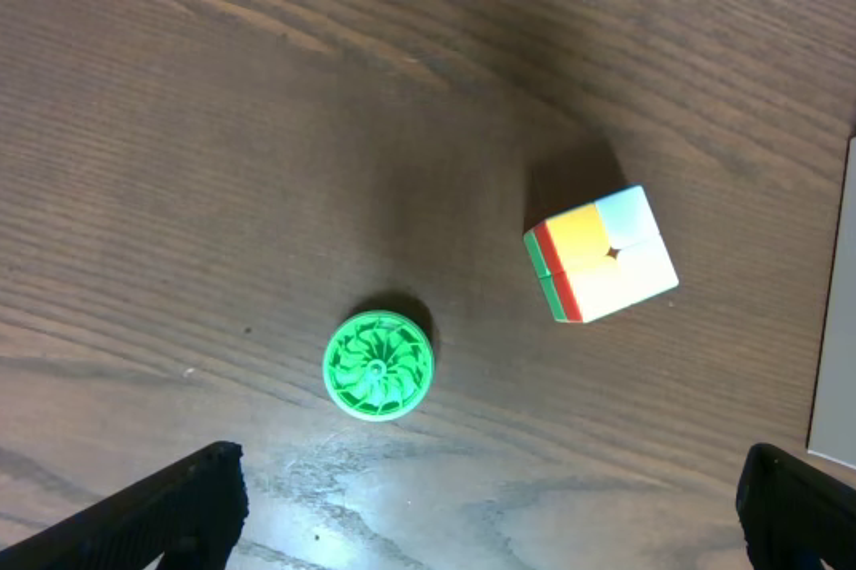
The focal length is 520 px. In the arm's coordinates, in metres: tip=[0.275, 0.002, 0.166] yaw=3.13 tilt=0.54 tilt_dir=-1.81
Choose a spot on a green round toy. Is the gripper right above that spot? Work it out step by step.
Green round toy: at (379, 356)
Spot straight below the gripper: (434, 376)
Offset right in the image: about -0.026 m
Offset up in the image: about 0.011 m
Image right, in the arm's axes = (cos(yaw), sin(yaw)) = (cos(3.13), sin(3.13)) = (-1.000, 0.012)
Image up, in the arm's axes = (-sin(yaw), cos(yaw)) = (-0.012, -1.000)
Move = offset right * image right + offset up * image up = -0.026 * (-1.000, 0.012) + 0.011 * (-0.012, -1.000) = (0.026, -0.011) m
Target = tip + move = (0.275, 0.002) + (0.026, -0.011) = (0.301, -0.009) m
Length of the move = sqrt(0.026^2 + (-0.011)^2) = 0.028 m
Lined up (within 0.02 m)? 0.028 >= 0.02, so no
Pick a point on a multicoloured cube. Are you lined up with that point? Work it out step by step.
Multicoloured cube: at (596, 246)
Spot straight below the gripper: (434, 376)
Offset right in the image: about 0.068 m
Offset up in the image: about 0.062 m
Image right, in the arm's axes = (cos(yaw), sin(yaw)) = (cos(3.13), sin(3.13)) = (-1.000, 0.012)
Image up, in the arm's axes = (-sin(yaw), cos(yaw)) = (-0.012, -1.000)
Move = offset right * image right + offset up * image up = 0.068 * (-1.000, 0.012) + 0.062 * (-0.012, -1.000) = (-0.069, -0.061) m
Target = tip + move = (0.275, 0.002) + (-0.069, -0.061) = (0.206, -0.059) m
Length of the move = sqrt((-0.069)^2 + (-0.061)^2) = 0.092 m
Lined up (within 0.02 m)? 0.092 >= 0.02, so no
